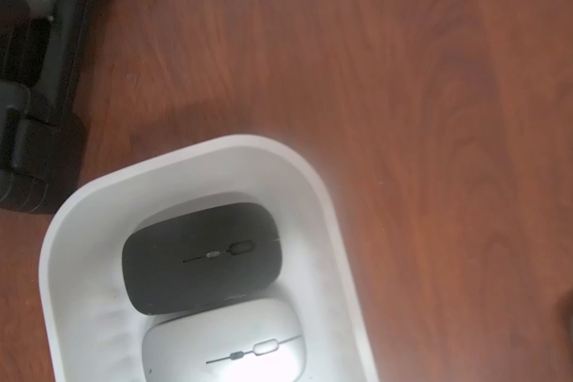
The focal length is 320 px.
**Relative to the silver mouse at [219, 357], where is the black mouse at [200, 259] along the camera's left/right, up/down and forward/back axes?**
Left 1.3 centimetres, up 5.5 centimetres, forward 0.8 centimetres

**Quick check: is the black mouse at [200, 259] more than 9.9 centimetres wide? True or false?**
False

